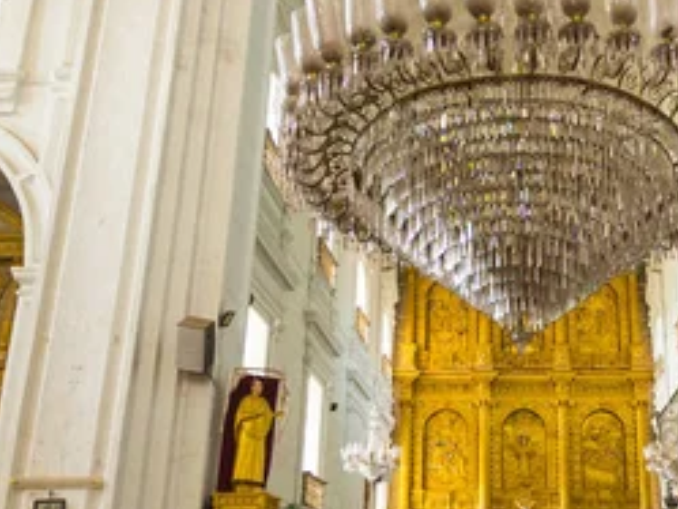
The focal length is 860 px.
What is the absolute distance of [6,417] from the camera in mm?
7519

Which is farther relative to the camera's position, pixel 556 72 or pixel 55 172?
pixel 55 172

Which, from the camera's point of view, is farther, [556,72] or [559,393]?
[559,393]

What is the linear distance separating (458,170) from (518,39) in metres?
1.36

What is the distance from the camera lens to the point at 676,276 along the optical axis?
17.3m

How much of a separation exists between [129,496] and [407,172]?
11.4ft

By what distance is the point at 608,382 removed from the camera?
18314mm

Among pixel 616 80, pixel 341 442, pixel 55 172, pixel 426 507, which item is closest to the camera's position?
pixel 616 80

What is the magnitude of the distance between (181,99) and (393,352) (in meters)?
12.0

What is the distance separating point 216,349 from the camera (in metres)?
7.86

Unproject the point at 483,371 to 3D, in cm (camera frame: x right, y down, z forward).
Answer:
(321, 260, 1861)

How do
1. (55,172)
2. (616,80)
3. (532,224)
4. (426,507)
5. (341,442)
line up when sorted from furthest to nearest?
1. (426,507)
2. (341,442)
3. (55,172)
4. (532,224)
5. (616,80)

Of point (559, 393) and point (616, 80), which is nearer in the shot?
point (616, 80)

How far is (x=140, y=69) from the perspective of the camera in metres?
8.56

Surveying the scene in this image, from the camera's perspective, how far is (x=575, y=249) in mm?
6766

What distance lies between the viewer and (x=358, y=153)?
6258 mm

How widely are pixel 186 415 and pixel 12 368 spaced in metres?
1.45

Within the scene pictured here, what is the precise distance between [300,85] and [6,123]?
4002 mm

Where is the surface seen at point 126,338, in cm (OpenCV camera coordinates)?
(-174, 73, 760)

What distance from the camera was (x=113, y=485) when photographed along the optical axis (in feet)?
23.4

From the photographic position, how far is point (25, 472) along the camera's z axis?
7313 mm

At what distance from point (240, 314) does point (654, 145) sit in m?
4.38

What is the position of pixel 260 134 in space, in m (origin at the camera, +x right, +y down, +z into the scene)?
(-0.77, -1.24, 9.34)
